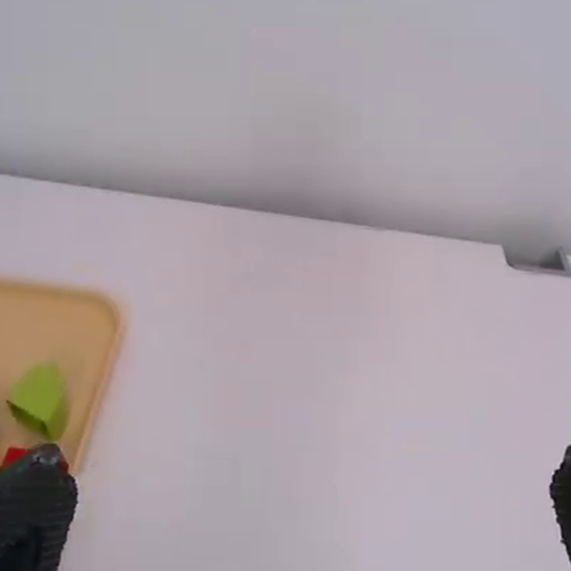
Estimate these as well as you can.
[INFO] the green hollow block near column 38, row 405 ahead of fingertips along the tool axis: 0.191 metres.
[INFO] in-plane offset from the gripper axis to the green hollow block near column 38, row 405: Left by 0.163 metres, then down by 0.141 metres.
